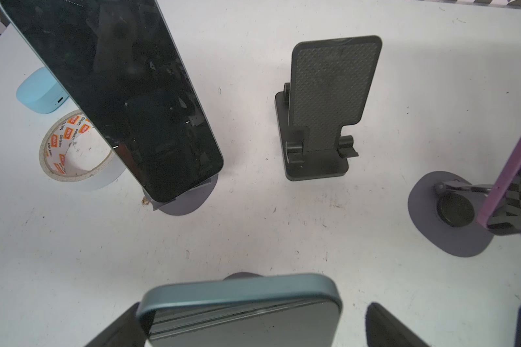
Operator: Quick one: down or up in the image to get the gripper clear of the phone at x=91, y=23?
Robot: Down.
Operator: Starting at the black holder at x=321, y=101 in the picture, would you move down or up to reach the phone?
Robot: Up.
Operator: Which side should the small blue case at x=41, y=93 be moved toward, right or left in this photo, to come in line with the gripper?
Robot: Right.
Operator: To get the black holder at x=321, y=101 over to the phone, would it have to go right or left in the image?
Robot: Left.
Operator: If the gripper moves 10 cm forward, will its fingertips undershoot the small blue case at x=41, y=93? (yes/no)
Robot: Yes.
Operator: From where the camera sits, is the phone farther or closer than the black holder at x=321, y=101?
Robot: Closer.
